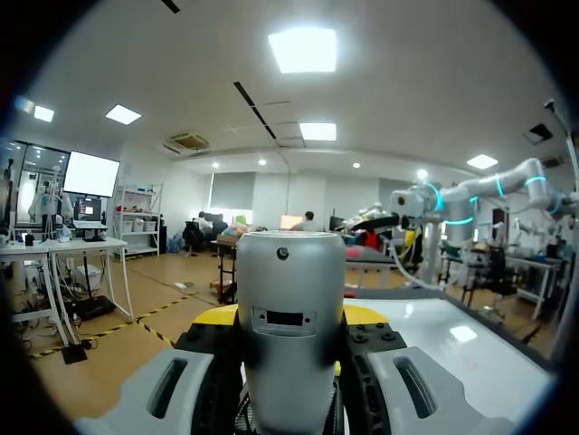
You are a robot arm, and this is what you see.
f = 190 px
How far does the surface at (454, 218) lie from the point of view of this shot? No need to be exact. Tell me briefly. Maybe 42 cm.
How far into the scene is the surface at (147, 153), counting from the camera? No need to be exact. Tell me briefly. Close to 345 cm.
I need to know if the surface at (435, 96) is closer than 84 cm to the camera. No.
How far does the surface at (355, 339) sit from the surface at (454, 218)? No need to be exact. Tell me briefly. ~58 cm
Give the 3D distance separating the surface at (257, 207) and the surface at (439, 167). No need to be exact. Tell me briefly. Close to 487 cm.
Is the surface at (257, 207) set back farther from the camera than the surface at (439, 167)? Yes.
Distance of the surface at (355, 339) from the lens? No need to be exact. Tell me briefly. The camera is 6 cm from the surface at (355, 339).
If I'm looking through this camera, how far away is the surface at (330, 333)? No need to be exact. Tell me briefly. Somewhere near 7 cm.
